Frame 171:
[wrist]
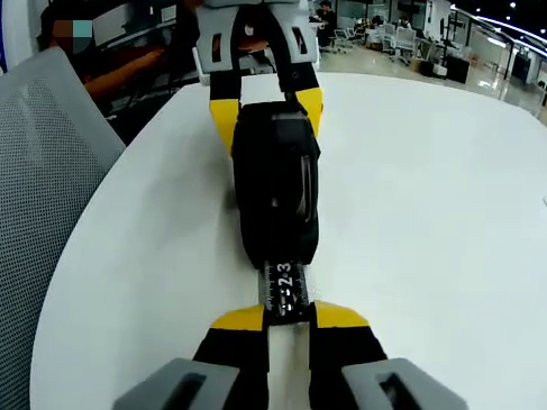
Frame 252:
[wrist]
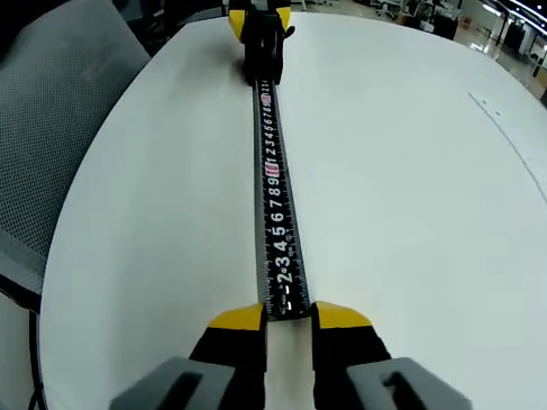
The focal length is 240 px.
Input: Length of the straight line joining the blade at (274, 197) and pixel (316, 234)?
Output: Approximately 3.7 centimetres
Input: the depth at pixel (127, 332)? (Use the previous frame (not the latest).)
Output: Approximately 11.7 centimetres
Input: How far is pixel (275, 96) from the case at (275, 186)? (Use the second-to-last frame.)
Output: Approximately 30.6 centimetres
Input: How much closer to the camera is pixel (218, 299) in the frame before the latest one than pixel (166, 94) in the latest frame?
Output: 12.4 centimetres
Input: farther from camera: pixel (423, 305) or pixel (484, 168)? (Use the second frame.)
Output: Pixel (484, 168)
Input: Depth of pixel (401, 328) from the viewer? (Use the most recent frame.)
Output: Approximately 11.7 centimetres
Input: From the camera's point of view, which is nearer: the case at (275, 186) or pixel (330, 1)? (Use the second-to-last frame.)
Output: The case at (275, 186)
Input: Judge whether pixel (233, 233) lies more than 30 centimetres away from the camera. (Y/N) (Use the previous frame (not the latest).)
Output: N
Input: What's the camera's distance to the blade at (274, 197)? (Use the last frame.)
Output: Approximately 15.7 centimetres
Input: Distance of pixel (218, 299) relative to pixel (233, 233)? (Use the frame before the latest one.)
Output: Approximately 5.2 centimetres
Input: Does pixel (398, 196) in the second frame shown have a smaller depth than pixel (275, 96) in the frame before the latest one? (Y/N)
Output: Y
